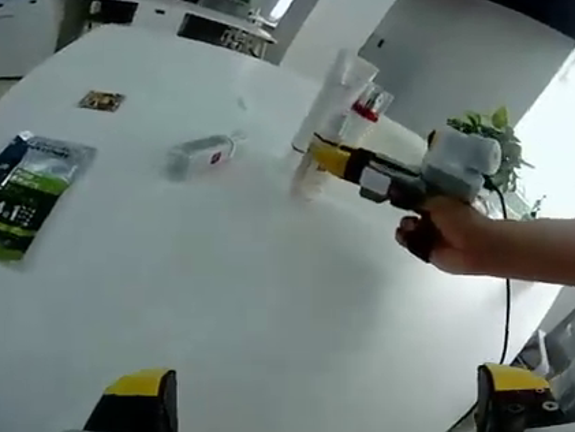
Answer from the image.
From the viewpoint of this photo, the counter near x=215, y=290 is 212 millimeters away.
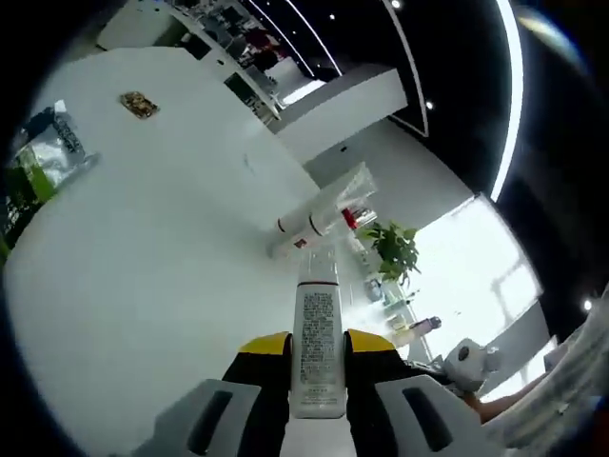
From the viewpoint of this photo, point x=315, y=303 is 114 millimeters away.
